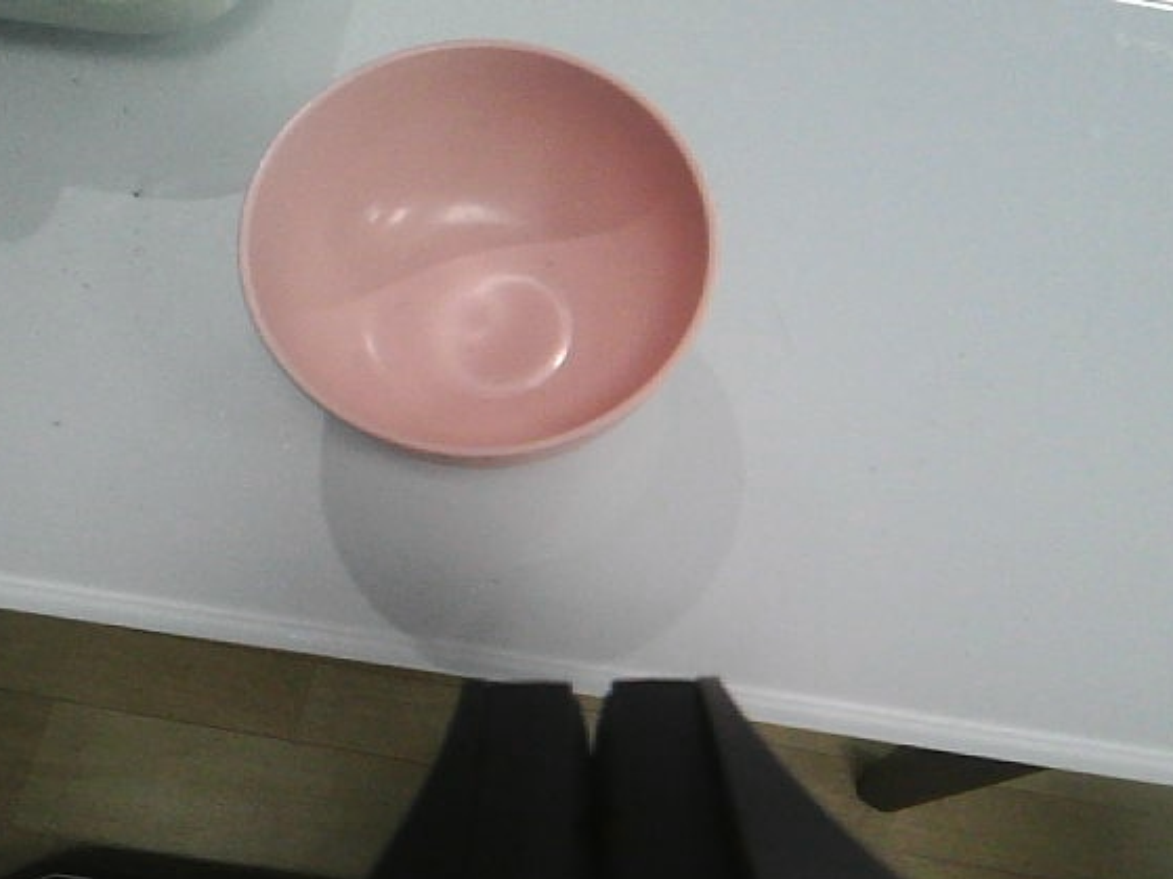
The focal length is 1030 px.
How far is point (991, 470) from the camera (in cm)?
34.2
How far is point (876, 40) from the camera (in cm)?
40.1
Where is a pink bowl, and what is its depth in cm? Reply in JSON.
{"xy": [475, 231], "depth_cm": 35.5}
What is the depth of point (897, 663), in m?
0.319
